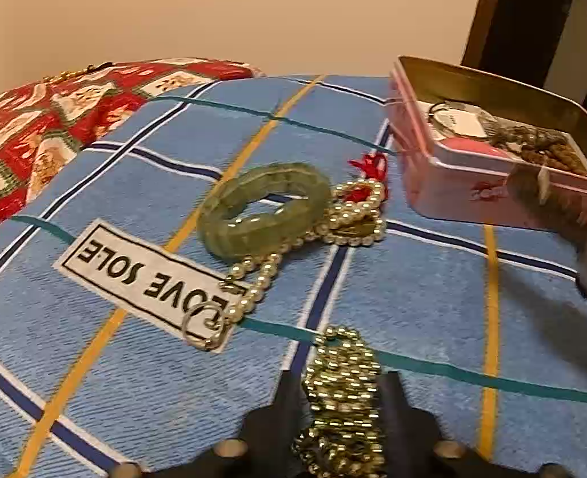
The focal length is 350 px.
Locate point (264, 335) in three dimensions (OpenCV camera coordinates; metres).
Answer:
(-0.012, 0.038, 0.136)

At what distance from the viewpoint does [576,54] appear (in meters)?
1.868

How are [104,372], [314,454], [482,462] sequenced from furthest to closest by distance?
[104,372] → [314,454] → [482,462]

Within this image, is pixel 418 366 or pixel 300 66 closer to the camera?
pixel 418 366

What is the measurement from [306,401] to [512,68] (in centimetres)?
304.7

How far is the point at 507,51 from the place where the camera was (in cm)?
209.5

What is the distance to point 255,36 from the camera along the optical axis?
117.2 centimetres

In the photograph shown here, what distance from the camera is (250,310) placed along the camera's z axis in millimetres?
144

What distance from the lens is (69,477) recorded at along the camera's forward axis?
0.085 meters

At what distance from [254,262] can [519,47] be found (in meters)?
2.988

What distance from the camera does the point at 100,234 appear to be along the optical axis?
16.3 cm

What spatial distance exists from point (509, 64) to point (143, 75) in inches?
111.87

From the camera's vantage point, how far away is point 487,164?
161 mm

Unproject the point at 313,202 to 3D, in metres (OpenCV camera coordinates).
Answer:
(0.009, -0.016, 0.158)

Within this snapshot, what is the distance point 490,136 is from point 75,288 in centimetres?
30.6

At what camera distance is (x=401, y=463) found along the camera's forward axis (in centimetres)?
6.8

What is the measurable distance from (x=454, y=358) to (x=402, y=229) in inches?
3.04

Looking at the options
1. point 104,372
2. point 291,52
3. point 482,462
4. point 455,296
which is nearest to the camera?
point 482,462

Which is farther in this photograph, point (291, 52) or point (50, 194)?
point (291, 52)

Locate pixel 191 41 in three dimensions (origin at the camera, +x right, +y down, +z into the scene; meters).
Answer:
(-0.425, -0.798, 1.215)

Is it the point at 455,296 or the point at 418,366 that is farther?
the point at 455,296

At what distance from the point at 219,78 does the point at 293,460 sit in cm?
41.1

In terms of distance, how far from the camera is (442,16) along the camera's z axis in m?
0.966
